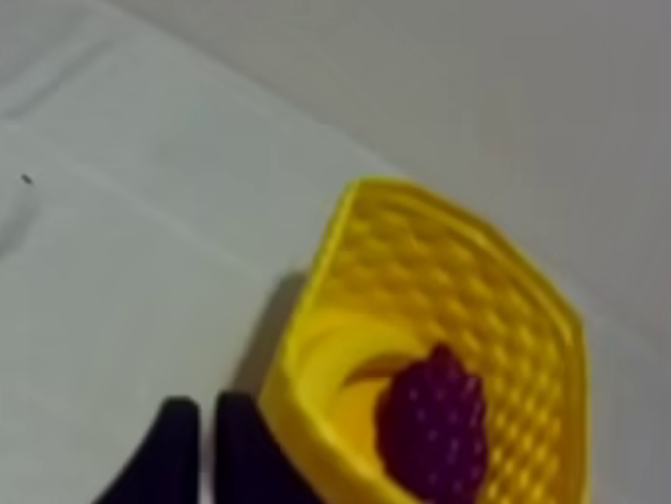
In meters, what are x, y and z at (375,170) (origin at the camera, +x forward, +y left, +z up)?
(0.655, -0.035, 0.069)

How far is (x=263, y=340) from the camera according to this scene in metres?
0.462

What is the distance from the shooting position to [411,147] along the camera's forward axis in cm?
66.9

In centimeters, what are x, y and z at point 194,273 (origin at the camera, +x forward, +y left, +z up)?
(46.9, 8.7, -1.3)

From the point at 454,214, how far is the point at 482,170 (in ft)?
0.714

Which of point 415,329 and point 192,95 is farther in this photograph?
point 192,95

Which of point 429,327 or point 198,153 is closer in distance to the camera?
point 429,327

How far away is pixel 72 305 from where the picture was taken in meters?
0.406

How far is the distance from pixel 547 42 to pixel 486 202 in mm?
155

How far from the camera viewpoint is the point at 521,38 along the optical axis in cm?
60.9

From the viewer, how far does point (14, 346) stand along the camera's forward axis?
370 millimetres

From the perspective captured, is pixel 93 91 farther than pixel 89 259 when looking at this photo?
Yes

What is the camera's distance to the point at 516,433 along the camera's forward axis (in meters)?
0.450

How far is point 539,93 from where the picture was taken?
62.9 cm

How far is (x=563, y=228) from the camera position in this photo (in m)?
0.682

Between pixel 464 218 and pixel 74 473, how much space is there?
270 mm

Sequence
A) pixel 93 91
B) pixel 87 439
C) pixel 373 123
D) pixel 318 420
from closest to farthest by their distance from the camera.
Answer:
pixel 318 420 < pixel 87 439 < pixel 93 91 < pixel 373 123

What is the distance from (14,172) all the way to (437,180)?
1.211 ft

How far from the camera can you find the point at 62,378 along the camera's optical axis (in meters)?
0.372

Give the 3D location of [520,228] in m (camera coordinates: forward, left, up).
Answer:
(0.687, -0.168, 0.021)

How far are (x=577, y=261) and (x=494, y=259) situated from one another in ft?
0.835

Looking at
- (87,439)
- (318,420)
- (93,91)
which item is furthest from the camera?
(93,91)

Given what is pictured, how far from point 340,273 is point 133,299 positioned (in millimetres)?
126
